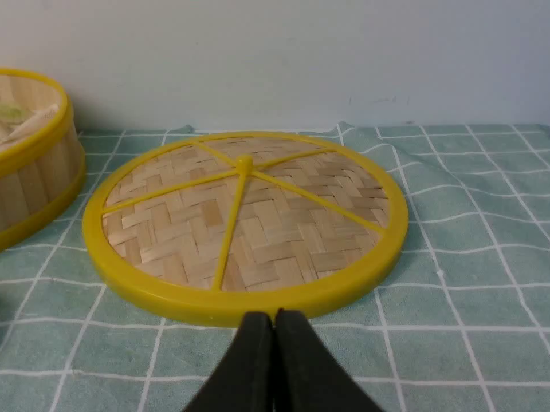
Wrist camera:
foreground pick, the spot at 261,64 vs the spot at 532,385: spot at 532,385
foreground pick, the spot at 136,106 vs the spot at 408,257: spot at 408,257
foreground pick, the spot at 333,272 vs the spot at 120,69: spot at 333,272
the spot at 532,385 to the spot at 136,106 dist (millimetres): 456
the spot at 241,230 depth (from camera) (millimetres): 365
